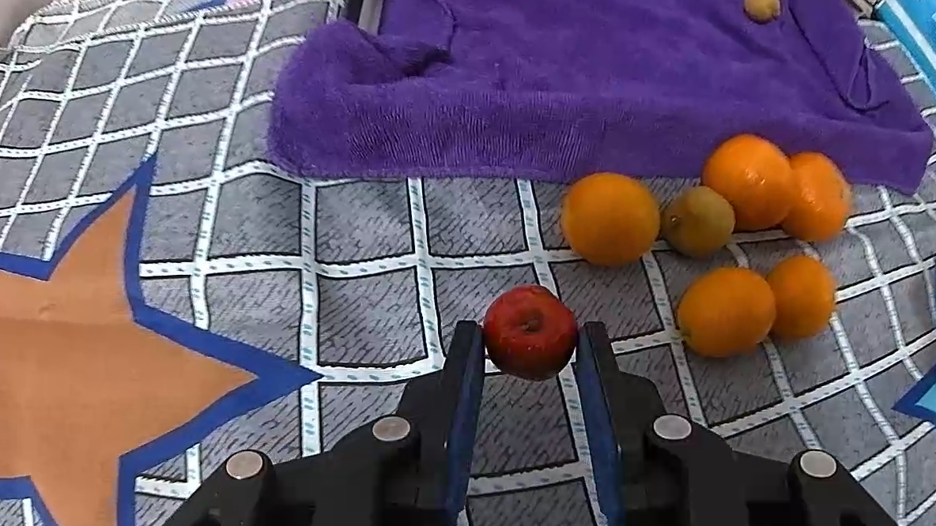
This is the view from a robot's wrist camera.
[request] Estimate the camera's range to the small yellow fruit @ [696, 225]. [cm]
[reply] 17.6 centimetres, roughly.
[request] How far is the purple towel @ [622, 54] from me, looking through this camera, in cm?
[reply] 24.0 centimetres from the camera.
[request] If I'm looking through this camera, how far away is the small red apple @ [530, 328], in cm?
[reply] Roughly 11.3 centimetres from the viewpoint.
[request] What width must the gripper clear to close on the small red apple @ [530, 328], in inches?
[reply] About 0.9 inches, judging by the image.
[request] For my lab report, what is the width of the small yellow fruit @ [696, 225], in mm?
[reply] Best guess: 27 millimetres.
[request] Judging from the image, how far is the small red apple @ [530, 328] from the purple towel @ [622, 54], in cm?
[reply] Approximately 17.5 centimetres.
